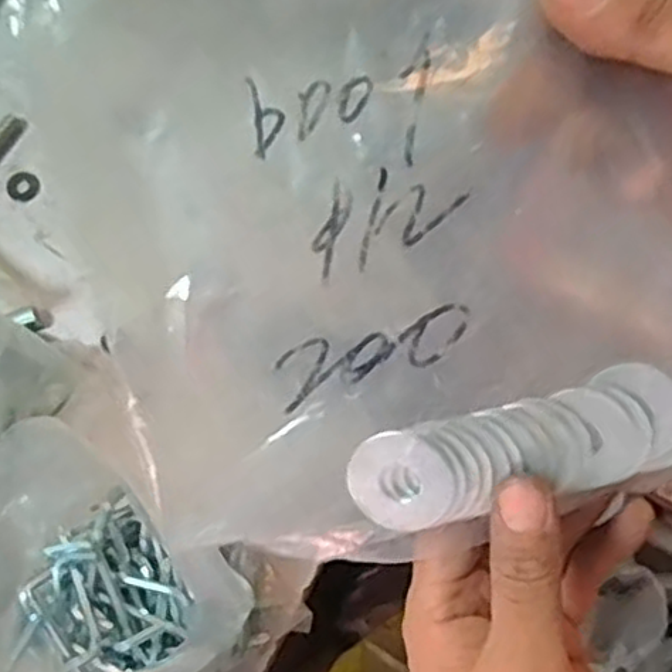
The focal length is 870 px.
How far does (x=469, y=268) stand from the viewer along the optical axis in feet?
0.856

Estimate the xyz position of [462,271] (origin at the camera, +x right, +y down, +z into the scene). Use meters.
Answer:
(0.038, -0.017, 0.261)

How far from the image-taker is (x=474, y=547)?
0.952ft

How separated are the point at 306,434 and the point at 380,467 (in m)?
0.026

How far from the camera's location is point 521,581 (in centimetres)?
26.2

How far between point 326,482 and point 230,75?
123 millimetres

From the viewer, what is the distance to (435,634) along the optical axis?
10.99 inches

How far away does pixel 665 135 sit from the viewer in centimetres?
26.2

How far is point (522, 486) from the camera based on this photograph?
0.270 meters

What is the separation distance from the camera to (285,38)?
25.7cm

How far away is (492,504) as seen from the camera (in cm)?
27.4

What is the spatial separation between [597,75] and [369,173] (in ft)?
0.234

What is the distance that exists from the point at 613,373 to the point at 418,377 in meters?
0.061

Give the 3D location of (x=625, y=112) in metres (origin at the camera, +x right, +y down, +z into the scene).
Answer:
(0.085, -0.062, 0.260)

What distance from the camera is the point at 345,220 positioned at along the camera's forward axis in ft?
0.838

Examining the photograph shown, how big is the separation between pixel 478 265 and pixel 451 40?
6.2 cm

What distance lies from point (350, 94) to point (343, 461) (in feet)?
0.356

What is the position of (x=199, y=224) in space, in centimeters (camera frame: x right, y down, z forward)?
(-3.7, -2.9, 25.6)
